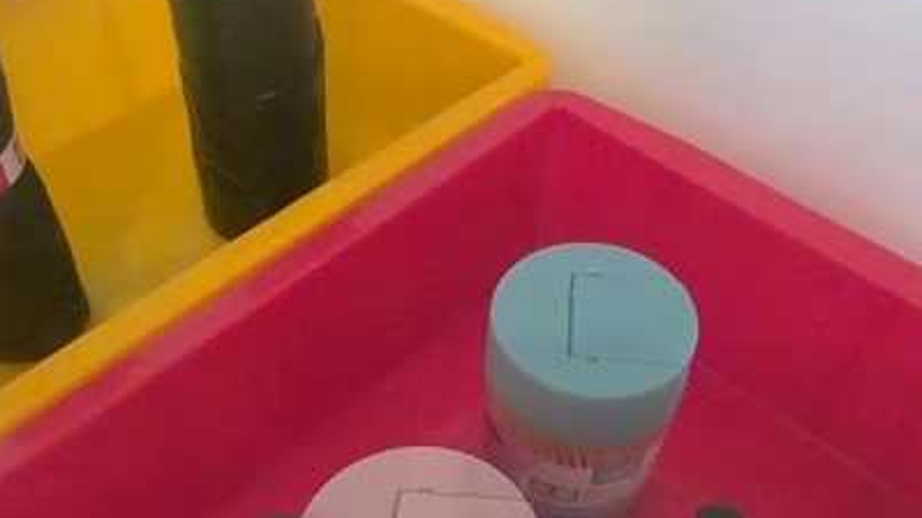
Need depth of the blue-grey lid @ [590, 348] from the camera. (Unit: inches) about 7.6 inches
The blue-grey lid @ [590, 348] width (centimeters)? about 4.3 centimeters
